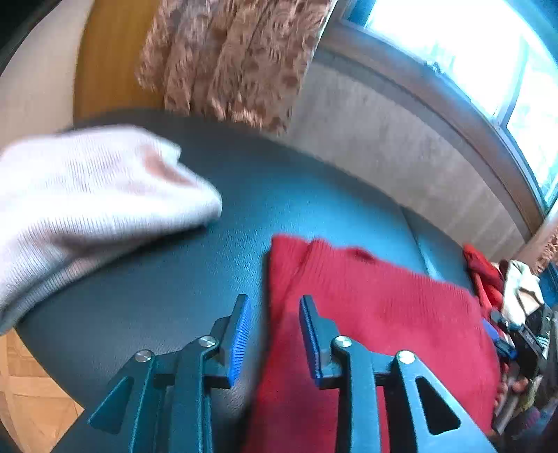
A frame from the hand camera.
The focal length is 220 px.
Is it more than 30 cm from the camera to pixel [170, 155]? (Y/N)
N

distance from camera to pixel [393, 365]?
6.4 cm

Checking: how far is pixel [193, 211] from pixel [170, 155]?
7.4 cm

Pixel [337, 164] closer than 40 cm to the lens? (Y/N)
N

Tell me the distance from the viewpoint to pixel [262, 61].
36.9 cm

